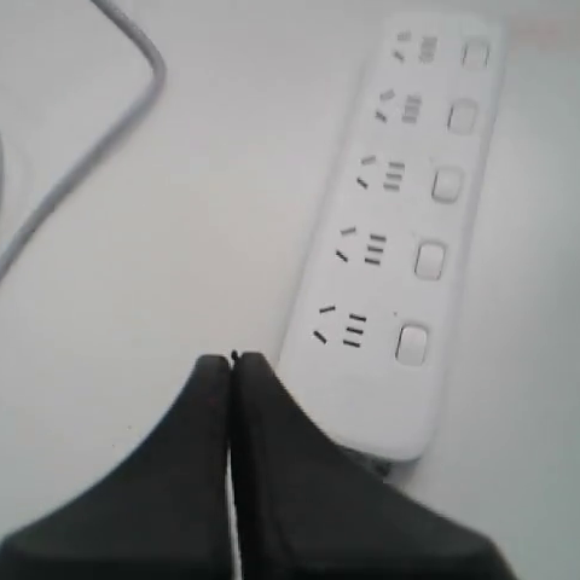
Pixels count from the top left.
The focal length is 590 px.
### Is the end switch less than 340 millimeters from the gripper's fingertips?
yes

### On which side, left or right, of the fingers is the strip?
right

### How far forward of the tool tip is the strip, along the tool axis?
around 174 millimeters

